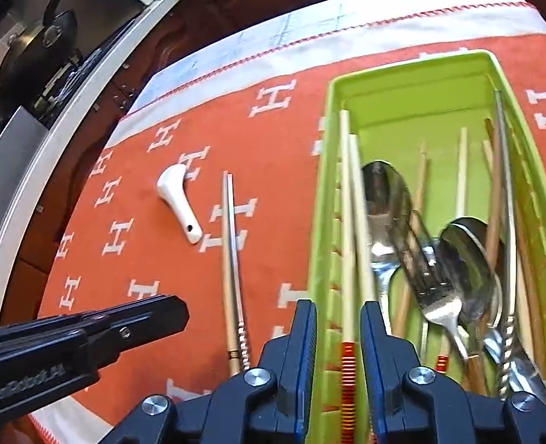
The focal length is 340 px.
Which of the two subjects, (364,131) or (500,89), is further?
(364,131)

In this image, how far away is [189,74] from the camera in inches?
20.26

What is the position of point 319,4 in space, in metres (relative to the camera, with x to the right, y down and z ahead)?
(0.056, -0.335, 0.438)

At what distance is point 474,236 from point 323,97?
0.680ft

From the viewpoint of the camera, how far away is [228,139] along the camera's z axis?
337 mm

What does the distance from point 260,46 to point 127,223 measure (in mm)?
296

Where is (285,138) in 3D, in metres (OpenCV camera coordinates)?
(0.010, -0.073, 0.291)

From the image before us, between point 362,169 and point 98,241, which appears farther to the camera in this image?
point 98,241

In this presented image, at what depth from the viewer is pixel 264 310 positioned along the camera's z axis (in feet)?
0.71

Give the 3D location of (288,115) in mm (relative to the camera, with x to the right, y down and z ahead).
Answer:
(12, -101, 307)

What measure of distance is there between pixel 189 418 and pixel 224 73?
0.44 metres

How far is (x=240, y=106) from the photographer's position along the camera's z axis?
36.0cm

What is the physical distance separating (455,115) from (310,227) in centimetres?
13.5

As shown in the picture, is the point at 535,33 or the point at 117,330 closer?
the point at 117,330

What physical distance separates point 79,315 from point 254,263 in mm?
128

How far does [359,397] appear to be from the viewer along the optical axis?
154mm

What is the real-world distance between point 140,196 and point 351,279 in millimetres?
295

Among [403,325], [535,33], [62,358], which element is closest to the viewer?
[62,358]

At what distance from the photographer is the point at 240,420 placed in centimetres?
6.5

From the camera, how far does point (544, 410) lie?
49 millimetres

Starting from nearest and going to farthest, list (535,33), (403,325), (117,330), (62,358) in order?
(62,358), (117,330), (403,325), (535,33)

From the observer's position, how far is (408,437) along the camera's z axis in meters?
0.06

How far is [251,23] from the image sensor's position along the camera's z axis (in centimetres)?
86.7
